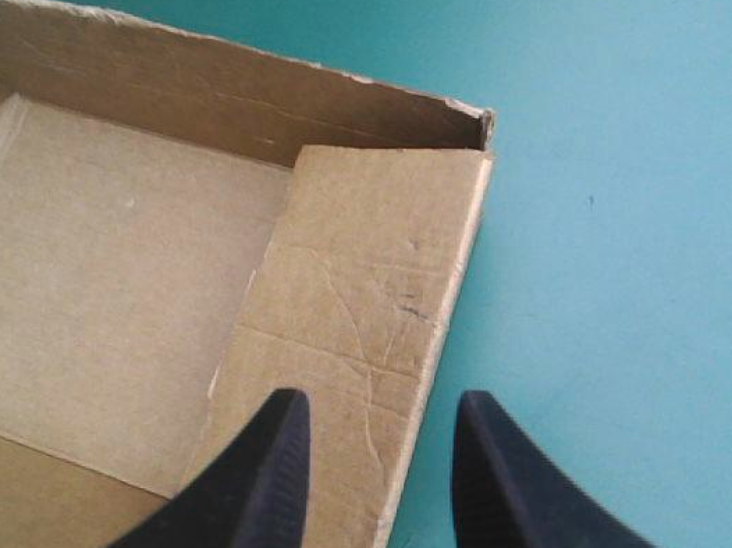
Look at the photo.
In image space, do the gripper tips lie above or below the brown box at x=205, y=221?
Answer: below
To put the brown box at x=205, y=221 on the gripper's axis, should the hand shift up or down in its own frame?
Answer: down
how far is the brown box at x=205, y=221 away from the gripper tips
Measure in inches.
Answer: 10.2 inches
